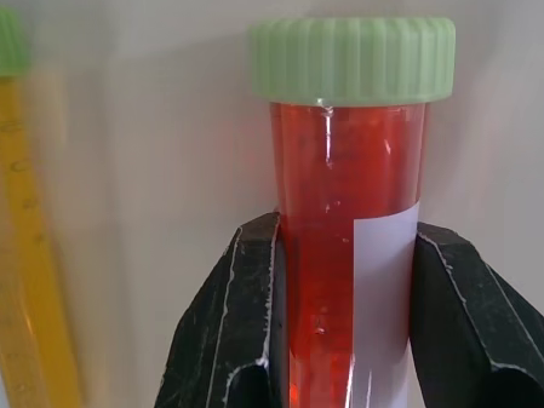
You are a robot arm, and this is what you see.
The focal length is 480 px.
Give me the range from the camera to the red test tube located at (348,251). Use inches.
3.2

Tell me which of the point at (365,44) and the point at (486,125) sits nearer to the lens.
point at (365,44)

Need the camera-distance difference: the point at (107,148) minus the point at (401,339). Use inches.
0.9

8 in: is the point at (382,246) farther than that from the camera?
no

